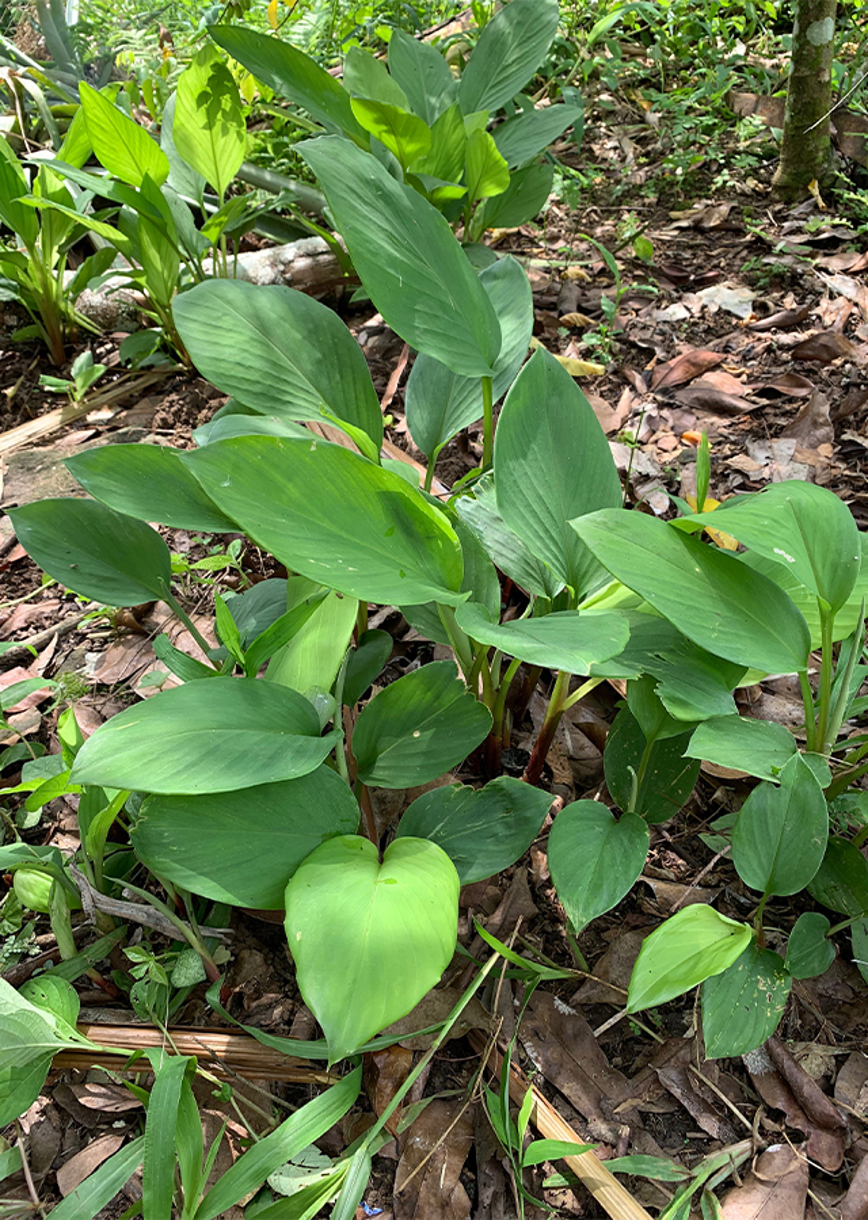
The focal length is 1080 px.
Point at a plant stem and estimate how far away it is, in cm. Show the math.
Pixel: (487, 422)
Edge pixels: (487, 377), (487, 468)
Size in pixels = 468 - 377 = 91 px
Actual size ≈ 8.0 cm
Distance = focal length × actual size / size in pixels = 1080 × 8.0 / 91 = 94.9 cm
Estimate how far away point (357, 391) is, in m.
0.901
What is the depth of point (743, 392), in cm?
133.1
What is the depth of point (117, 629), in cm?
113.6
